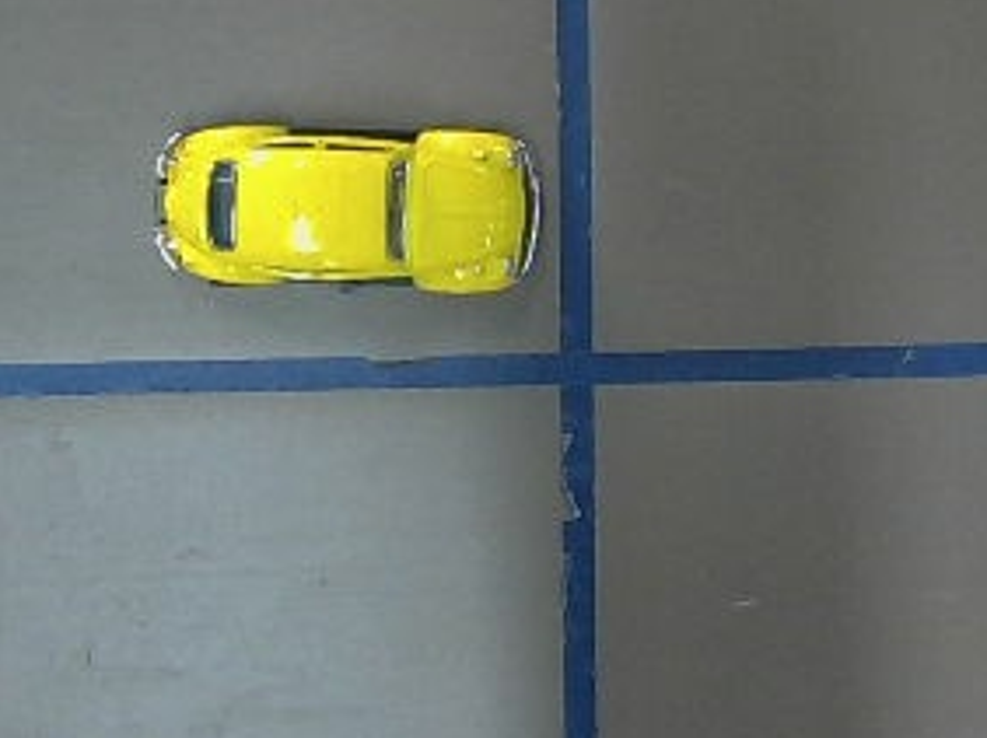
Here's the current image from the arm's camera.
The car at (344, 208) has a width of 0.045 m.
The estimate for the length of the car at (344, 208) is 0.117 m.
